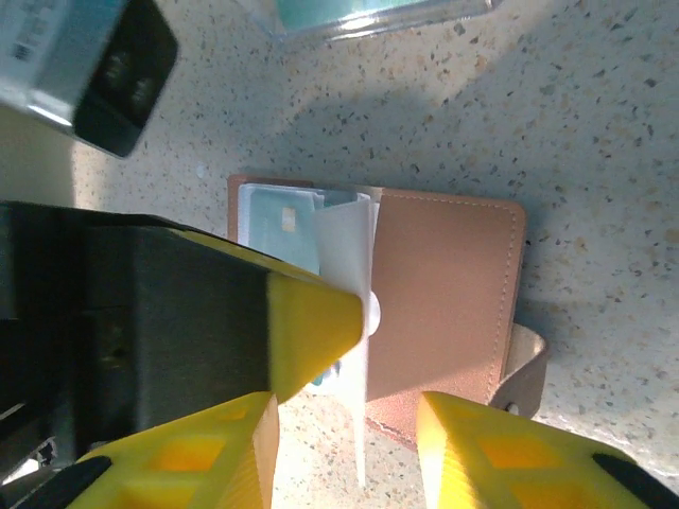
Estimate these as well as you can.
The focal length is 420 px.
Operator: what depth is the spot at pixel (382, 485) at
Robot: 19.7 cm
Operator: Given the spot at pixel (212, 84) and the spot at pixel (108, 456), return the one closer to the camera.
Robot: the spot at pixel (108, 456)
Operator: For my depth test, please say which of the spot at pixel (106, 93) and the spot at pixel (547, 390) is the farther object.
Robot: the spot at pixel (547, 390)
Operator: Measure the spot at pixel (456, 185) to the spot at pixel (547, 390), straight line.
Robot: 8.1 cm
